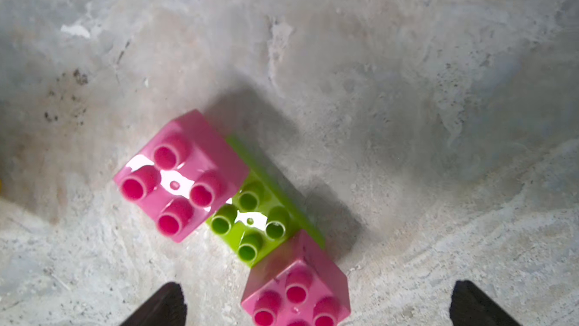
**What three-part shift, in the hand's frame, reaches the pink brick at <186, 172>? Answer in mm. Format: JSON Positive means left and up and forward.**
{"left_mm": 44, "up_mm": 32, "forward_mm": 20}

**Align with the lime green brick at <261, 218>: left or right? Format: JSON**
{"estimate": "left"}

**How far past the fingertips, in the pointing direction, is the lime green brick at <261, 218>? Answer in mm. Format: JSON**
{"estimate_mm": 31}

